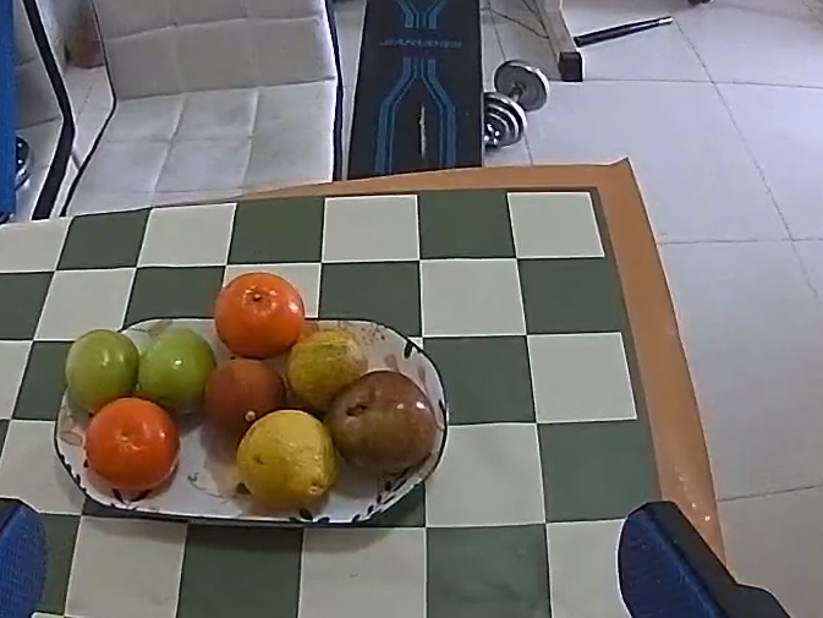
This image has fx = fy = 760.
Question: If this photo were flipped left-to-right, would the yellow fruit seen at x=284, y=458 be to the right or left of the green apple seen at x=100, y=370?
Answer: left

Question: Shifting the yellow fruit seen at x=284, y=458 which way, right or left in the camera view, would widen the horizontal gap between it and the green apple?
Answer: right

